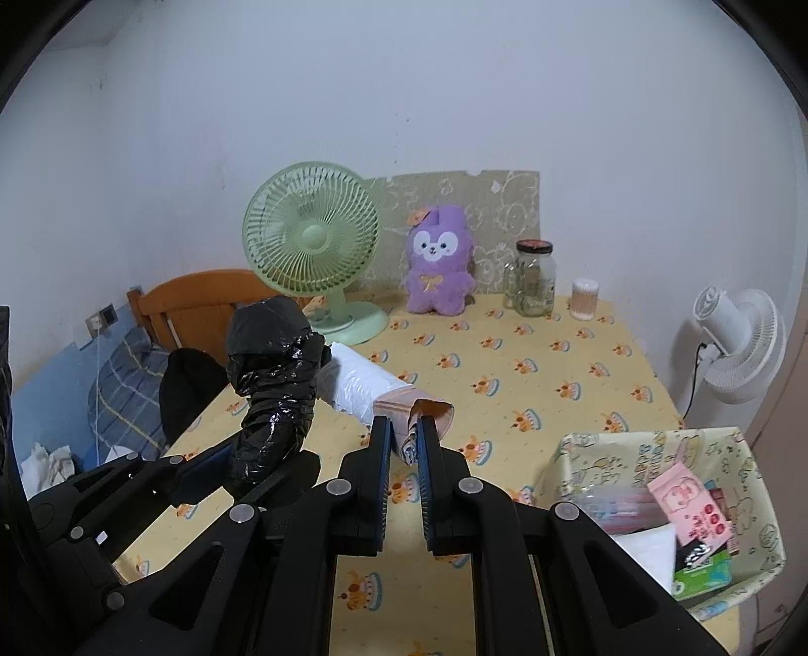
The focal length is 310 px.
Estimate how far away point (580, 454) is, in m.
0.19
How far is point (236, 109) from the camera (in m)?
0.55
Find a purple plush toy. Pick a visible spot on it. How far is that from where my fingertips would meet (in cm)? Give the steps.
Where the fingertips would meet: at (404, 433), depth: about 12.9 cm
Purple plush toy: at (439, 244), depth: about 57.8 cm
Forward = object depth - fingertip depth = 57.8 - 12.9 = 44.9 cm
Right of the fingertips: about 7.1 cm
Down from the fingertips: about -23.6 cm
Distance = sqrt(forward^2 + right^2 + down^2) = sqrt(44.9^2 + 7.1^2 + (-23.6)^2) = 51.2 cm
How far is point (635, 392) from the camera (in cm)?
34.4
